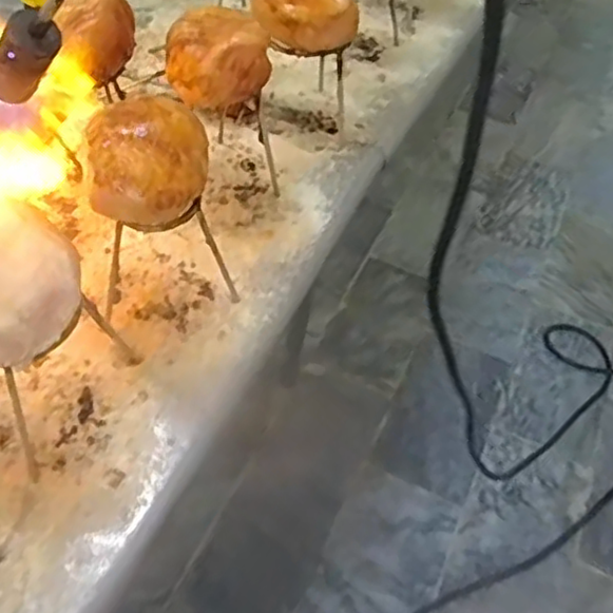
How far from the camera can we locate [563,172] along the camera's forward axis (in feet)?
8.228

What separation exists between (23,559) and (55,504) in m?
0.055

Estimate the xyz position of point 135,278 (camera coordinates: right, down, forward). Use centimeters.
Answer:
(-20.4, -3.4, 81.7)

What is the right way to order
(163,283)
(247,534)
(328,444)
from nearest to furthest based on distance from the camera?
(163,283) < (247,534) < (328,444)

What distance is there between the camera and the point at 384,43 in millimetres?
1245

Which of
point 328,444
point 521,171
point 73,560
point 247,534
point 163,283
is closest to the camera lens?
point 73,560

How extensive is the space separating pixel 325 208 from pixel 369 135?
189mm

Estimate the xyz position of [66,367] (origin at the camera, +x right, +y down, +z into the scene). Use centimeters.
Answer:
(-25.5, 6.4, 73.0)

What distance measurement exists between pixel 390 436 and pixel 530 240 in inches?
37.32

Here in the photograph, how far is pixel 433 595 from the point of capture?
1.446 metres

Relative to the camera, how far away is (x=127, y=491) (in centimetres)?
67.0

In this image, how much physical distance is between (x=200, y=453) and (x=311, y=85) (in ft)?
2.269

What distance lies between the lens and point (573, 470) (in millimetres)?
1736

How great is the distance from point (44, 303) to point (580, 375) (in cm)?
163.0

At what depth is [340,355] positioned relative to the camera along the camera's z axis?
1932 millimetres

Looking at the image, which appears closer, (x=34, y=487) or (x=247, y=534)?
(x=34, y=487)

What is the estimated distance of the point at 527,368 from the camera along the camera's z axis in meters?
1.888

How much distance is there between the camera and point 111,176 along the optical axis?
0.618 m

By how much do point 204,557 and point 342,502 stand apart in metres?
0.301

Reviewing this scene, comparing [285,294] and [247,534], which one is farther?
[247,534]

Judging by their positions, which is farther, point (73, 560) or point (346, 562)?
point (346, 562)

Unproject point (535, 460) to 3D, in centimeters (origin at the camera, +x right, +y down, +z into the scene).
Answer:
(48.3, 32.7, 171.5)

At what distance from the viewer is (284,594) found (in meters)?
1.413
